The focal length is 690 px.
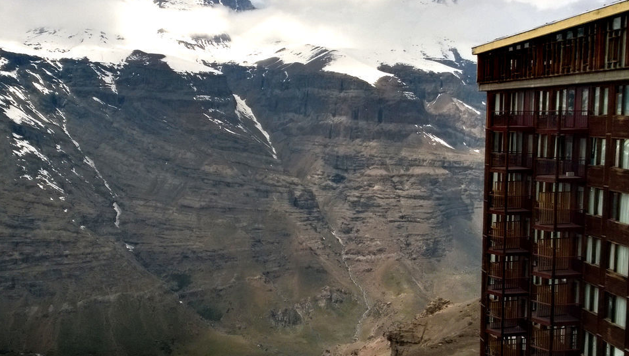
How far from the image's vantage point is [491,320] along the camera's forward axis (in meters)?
36.2

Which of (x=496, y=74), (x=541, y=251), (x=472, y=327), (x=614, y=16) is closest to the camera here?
(x=614, y=16)

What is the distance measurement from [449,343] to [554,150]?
72.3 ft

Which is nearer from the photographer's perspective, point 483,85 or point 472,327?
point 483,85

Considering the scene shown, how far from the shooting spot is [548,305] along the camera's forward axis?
98.4ft

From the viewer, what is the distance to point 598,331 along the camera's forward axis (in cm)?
2770

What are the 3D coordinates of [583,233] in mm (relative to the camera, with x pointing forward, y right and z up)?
(28770, 11262, -2324)

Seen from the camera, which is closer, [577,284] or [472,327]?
[577,284]

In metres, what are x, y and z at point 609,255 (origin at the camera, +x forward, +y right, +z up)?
(26.80, 11.54, -3.04)

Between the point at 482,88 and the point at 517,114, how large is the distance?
5071mm

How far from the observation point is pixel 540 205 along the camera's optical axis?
30.1 meters

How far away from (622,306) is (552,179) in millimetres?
5893

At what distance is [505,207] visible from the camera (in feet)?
109

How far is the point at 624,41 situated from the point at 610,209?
6.37 metres

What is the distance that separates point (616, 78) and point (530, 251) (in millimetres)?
10550

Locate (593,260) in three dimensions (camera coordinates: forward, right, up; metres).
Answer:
(28.13, 11.43, -3.38)

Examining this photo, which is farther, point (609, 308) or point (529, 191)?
point (529, 191)

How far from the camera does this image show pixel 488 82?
3689 cm

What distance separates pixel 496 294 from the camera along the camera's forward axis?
3453 centimetres

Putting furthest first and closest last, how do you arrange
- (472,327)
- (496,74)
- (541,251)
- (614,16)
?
(472,327) > (496,74) > (541,251) > (614,16)

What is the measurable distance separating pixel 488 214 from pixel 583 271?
330 inches

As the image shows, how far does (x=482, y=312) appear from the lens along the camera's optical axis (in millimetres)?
37816

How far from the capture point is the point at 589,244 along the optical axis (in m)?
28.4
